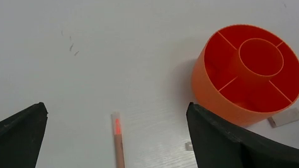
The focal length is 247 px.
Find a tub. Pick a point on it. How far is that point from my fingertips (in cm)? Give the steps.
Where the fingertips would meet: pixel (115, 109), depth: about 14.9 cm
Tub: pixel (250, 74), depth: about 33.0 cm
Forward = object depth - fingertip depth = 33.0 - 14.9 = 18.1 cm
Right of the fingertips: about 17.4 cm
Down from the fingertips: about -2.5 cm
Straight-line distance = sqrt(forward^2 + right^2 + down^2) = sqrt(18.1^2 + 17.4^2 + (-2.5)^2) = 25.2 cm
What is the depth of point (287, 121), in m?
0.415
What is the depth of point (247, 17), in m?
0.520
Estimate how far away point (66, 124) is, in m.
0.406
